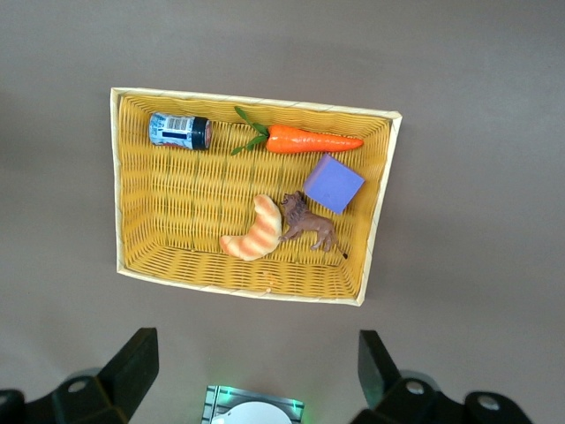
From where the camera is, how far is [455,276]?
57.4 centimetres

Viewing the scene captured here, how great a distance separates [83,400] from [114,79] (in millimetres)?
522

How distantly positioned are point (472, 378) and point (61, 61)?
0.877 metres

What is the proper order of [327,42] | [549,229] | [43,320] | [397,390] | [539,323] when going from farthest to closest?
[43,320] → [539,323] → [549,229] → [327,42] → [397,390]

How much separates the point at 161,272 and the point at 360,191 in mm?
334

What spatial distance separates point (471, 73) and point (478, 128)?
0.260ft

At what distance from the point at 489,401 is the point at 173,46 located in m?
0.543

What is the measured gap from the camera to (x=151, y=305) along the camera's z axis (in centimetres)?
61.6

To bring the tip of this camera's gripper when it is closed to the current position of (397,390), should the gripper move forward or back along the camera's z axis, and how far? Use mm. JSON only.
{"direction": "back", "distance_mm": 60}

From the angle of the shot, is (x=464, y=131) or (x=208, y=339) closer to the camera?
(x=464, y=131)

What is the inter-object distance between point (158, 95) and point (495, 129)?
0.485 metres

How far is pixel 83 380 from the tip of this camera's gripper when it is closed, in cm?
7.7

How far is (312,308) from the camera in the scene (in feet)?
1.985

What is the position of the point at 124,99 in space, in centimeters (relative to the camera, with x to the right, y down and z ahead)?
(-21.4, -15.2, 45.3)

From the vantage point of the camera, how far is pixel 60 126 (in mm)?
532

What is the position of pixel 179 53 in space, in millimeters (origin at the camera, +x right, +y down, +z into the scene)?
(-153, -234, 496)

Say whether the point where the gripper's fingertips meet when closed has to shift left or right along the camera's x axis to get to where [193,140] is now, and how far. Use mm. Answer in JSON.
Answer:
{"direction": "left", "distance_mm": 116}

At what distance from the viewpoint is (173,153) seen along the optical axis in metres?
0.528

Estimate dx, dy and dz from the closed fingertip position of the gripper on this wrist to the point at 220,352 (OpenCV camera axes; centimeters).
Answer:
(-11.0, 20.1, 47.7)

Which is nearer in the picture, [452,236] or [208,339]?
[452,236]

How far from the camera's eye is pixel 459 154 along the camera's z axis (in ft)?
1.702

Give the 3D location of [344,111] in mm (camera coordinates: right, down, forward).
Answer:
(78, -132, 441)

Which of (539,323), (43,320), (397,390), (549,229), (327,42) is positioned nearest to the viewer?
(397,390)

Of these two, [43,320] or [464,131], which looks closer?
[464,131]

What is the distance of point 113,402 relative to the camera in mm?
110

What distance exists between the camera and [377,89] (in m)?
0.499

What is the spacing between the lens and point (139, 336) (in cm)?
13.8
